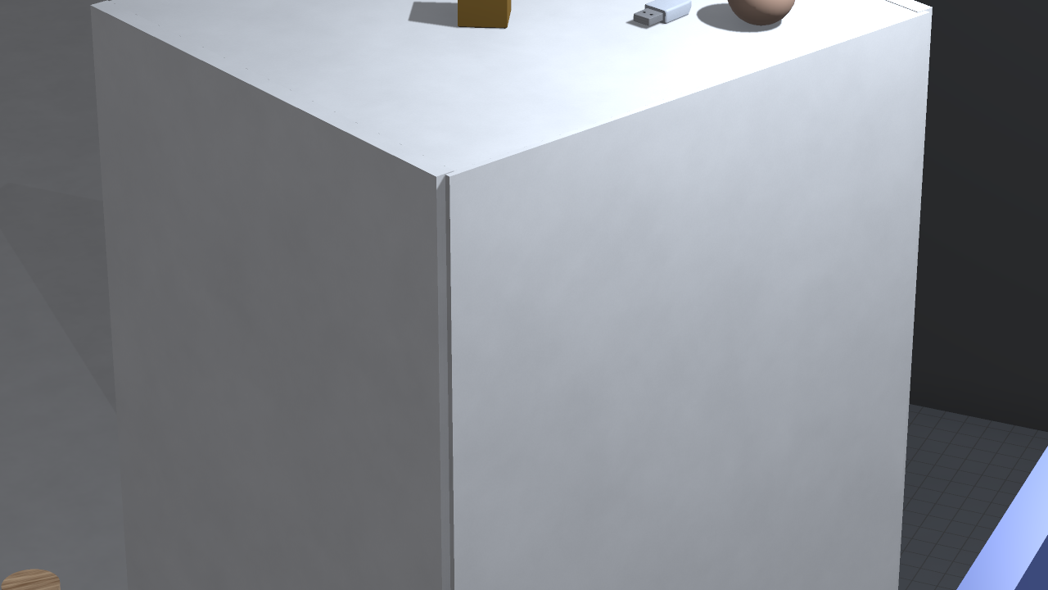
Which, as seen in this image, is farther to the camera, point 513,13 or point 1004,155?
point 1004,155

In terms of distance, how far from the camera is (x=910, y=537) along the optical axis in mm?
2314

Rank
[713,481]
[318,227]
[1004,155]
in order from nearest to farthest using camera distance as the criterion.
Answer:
[318,227]
[713,481]
[1004,155]

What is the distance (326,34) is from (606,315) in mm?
230

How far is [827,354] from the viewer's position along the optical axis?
188.9 centimetres

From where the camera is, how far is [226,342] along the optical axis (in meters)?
1.846

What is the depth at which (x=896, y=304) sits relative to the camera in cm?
191.6

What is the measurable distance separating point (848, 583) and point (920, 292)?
51.5 centimetres

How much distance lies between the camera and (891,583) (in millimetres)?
2009

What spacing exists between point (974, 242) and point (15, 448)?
6.192ft

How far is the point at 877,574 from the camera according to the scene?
6.548ft

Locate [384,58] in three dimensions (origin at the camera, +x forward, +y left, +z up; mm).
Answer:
(1782, 77, 130)

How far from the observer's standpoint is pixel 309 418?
5.905 ft

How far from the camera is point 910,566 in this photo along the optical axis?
227.8 cm

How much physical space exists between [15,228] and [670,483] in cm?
288.4

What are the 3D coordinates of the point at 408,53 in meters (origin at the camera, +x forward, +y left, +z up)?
(1.788, 0.064, 0.134)

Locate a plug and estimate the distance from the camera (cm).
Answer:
[662,11], 182.5 cm
